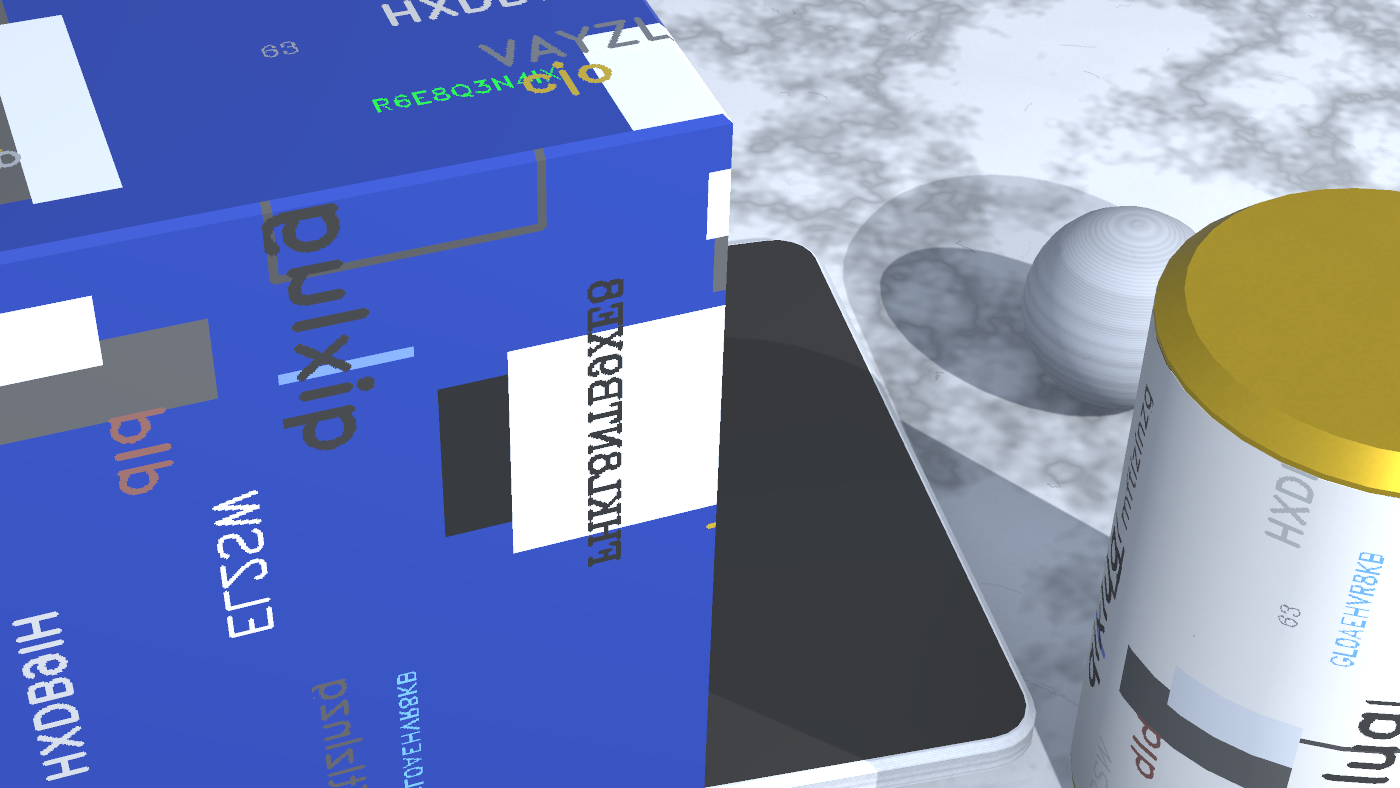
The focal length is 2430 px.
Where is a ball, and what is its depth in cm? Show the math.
Pixel: (1099, 300)
Edges: (1063, 389), (1128, 206)
Size in pixels = √((1128 − 1063)² + (389 − 206)²) = 194 px
Actual size ≈ 4.0 cm
Depth = focal length × actual size / size in pixels = 2430 × 4.0 / 194 = 50.1 cm
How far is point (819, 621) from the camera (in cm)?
45.6
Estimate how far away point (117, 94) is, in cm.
23.3
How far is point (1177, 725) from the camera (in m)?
0.389
